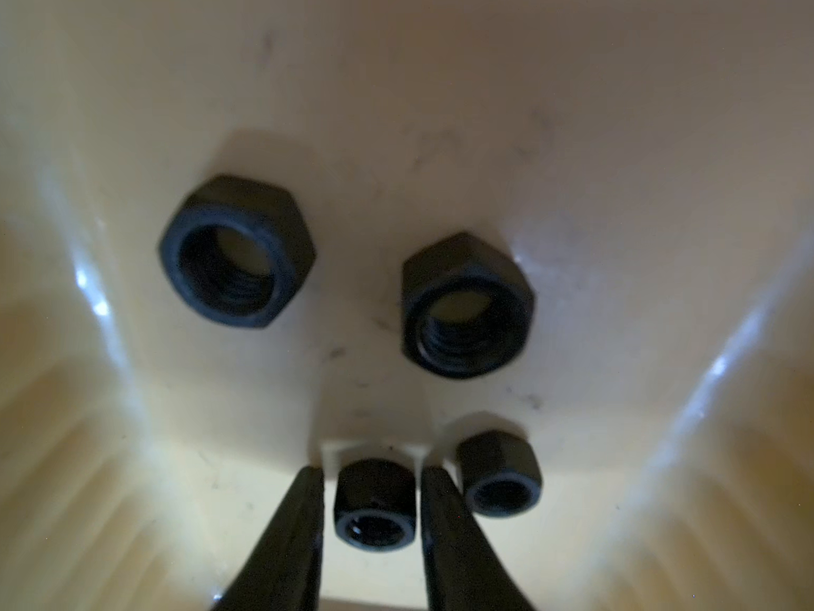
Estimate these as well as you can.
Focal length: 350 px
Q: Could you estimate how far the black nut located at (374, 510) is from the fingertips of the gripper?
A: The fingertips are 1.4 centimeters from the black nut located at (374, 510).
